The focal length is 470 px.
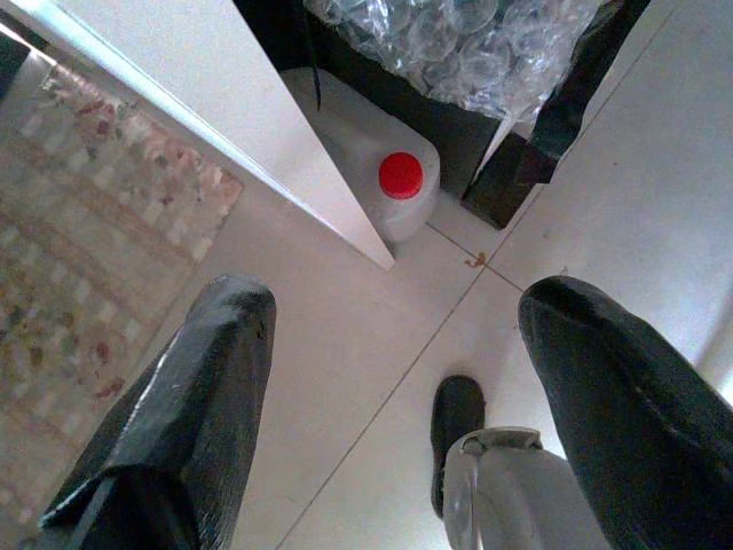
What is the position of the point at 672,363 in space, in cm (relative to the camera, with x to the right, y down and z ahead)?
(4.5, 1.3, 6.8)

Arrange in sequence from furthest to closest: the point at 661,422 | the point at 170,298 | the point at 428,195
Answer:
the point at 170,298, the point at 428,195, the point at 661,422

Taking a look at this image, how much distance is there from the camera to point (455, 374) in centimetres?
66.6

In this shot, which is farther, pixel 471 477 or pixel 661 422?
pixel 471 477

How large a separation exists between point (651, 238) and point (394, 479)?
19.45 inches

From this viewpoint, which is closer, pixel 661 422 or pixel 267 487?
pixel 661 422

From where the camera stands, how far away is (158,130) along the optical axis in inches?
29.40

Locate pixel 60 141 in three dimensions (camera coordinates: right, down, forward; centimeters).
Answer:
(-51.5, -22.5, 76.8)

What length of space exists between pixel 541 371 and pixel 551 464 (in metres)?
0.236

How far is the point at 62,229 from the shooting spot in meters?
0.764

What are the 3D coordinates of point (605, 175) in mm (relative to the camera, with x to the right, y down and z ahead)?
(331, -142, 652)

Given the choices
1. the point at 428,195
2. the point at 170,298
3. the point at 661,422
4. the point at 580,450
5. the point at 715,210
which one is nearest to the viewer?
the point at 661,422

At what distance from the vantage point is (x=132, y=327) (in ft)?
2.438

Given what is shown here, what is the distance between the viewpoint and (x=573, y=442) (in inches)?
3.39

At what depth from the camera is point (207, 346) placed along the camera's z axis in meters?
0.069

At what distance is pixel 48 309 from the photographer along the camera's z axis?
760mm

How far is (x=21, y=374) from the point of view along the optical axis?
29.95 inches

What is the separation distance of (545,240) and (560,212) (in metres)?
0.044

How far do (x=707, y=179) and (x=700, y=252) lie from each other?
0.102 meters

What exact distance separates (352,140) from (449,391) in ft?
1.235

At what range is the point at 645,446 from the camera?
64 mm

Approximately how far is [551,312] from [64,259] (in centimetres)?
86.0

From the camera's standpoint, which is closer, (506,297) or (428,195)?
(428,195)
